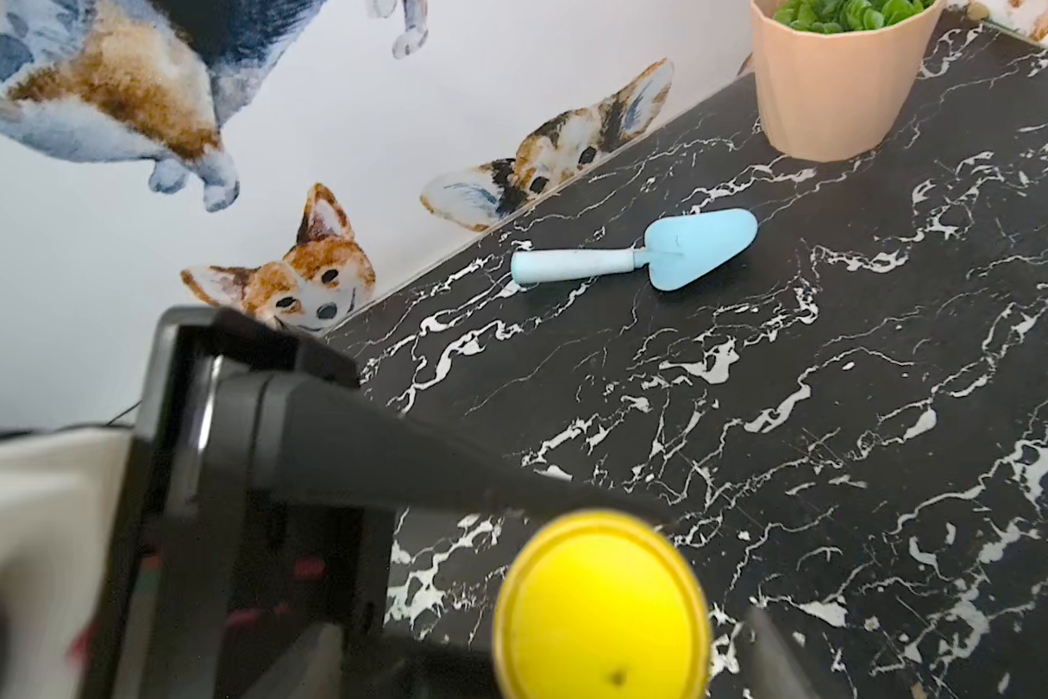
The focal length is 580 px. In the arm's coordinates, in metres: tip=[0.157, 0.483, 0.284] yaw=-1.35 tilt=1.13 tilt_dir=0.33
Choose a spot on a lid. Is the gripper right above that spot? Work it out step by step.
Lid: pixel (602, 637)
Going straight down, the gripper lands at: (551, 654)
Error right in the picture ≈ 0.010 m
Error up in the picture ≈ 0.001 m
Picture right, in the arm's axes = (cos(yaw), sin(yaw)) = (cos(-1.35), sin(-1.35)) = (0.219, -0.976)
Picture up, in the arm's axes = (-sin(yaw), cos(yaw)) = (0.976, 0.219)
Move = error right × picture right + error up × picture up = 0.010 × (0.219, -0.976) + 0.001 × (0.976, 0.219) = (0.003, -0.010) m
Target = tip + move = (0.157, 0.483) + (0.003, -0.010) = (0.160, 0.473) m
Distance to move = √(0.003² + (-0.010)²) = 0.010 m
Lined up (within 0.02 m)? 0.010 < 0.02, so yes
